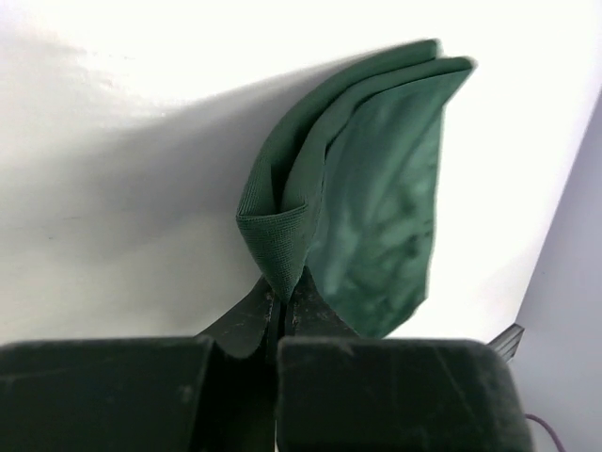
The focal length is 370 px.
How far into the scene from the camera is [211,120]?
0.560 feet

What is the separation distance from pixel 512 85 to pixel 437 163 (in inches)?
5.12

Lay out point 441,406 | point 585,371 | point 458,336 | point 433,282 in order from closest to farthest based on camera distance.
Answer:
point 441,406 < point 433,282 < point 458,336 < point 585,371

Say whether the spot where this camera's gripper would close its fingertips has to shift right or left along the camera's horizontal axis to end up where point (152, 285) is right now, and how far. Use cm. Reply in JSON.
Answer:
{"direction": "left", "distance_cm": 6.9}

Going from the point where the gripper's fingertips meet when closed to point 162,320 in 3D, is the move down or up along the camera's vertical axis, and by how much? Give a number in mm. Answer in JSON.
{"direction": "down", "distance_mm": 31}

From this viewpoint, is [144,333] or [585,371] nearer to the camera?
[144,333]

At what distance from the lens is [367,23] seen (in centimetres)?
20.7

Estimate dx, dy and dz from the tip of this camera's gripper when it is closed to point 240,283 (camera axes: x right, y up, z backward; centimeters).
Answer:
(-3.2, -1.5, -6.8)

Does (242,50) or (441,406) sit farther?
(242,50)

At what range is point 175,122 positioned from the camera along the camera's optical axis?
0.161 m

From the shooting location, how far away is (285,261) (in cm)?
12.4

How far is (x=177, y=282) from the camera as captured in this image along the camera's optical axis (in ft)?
0.625

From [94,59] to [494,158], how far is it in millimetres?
362

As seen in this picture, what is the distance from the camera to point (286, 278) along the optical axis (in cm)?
12.2

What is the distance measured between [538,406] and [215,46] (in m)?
0.844

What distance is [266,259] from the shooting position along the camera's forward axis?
12.4cm

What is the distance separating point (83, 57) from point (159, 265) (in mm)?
93

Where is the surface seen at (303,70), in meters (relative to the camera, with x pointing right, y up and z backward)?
(0.000, 0.084, -0.192)

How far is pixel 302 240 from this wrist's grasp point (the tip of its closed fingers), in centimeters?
2.0

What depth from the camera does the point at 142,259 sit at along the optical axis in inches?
6.84

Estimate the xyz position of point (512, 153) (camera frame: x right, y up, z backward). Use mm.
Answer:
(226, 85, -395)

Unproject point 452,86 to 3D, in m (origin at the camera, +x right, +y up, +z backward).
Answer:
(0.105, 0.102, -0.258)

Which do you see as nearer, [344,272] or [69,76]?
[69,76]

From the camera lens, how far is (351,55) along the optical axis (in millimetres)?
208

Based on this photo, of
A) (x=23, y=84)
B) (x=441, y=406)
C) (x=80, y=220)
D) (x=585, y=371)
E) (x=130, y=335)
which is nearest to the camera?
(x=441, y=406)

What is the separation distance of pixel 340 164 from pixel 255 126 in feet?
0.197
